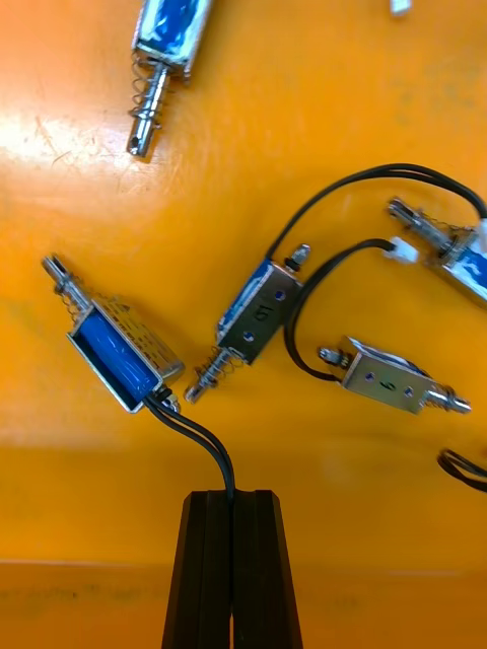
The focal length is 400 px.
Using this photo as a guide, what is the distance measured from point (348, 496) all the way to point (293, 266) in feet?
0.31

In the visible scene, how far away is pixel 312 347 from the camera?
0.449 feet

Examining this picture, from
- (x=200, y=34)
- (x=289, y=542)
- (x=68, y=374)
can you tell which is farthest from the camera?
(x=289, y=542)

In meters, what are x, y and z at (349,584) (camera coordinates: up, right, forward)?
(-0.110, 0.047, 0.160)

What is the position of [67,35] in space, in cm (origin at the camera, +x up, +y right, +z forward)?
(7.5, -4.5, 10.6)

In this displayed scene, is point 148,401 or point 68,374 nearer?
point 148,401

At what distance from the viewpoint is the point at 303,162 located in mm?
120

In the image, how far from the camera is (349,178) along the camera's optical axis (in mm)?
123

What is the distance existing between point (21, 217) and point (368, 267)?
109mm

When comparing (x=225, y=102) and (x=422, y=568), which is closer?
(x=225, y=102)

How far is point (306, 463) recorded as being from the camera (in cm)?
15.0

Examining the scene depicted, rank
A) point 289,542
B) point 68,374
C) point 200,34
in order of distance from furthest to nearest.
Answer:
point 289,542 > point 68,374 > point 200,34

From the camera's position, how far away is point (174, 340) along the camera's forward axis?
0.432 ft

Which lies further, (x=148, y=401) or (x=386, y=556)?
(x=386, y=556)

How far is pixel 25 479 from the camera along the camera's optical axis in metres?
0.14

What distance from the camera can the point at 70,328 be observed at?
127mm

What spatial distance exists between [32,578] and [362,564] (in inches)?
5.10

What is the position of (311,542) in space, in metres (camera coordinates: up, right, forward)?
(-0.092, 0.031, 0.159)

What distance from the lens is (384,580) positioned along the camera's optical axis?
16.3 cm

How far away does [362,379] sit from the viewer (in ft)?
0.41

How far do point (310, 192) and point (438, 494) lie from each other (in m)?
0.13

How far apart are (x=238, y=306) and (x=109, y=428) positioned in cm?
6.5
